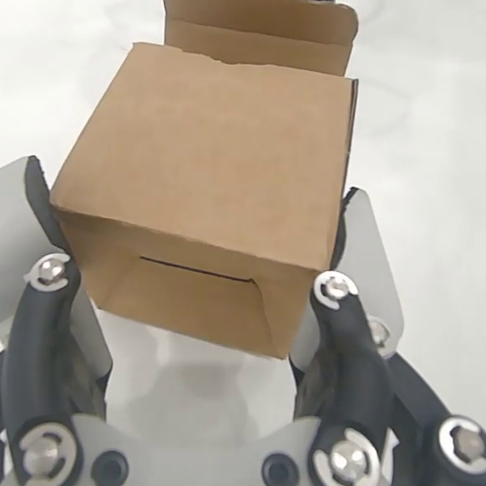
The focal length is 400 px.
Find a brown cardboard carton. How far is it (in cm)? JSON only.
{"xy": [197, 194], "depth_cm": 10.6}
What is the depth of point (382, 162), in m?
0.227
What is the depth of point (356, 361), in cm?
7.5
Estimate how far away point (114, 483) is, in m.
0.061
